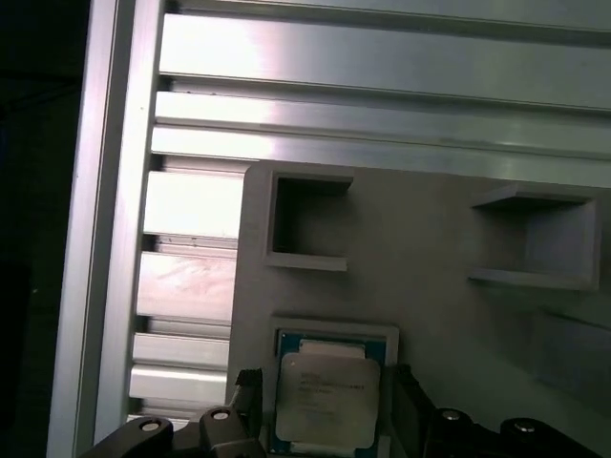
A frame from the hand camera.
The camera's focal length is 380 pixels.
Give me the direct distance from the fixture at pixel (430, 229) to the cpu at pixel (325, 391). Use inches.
3.5 in
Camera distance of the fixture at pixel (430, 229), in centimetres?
17.9 cm
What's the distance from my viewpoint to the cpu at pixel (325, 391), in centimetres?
16.1 cm
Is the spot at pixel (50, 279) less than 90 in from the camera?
yes
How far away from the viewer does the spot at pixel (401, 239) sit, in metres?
0.179 m
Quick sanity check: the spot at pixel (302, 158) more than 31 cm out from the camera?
no
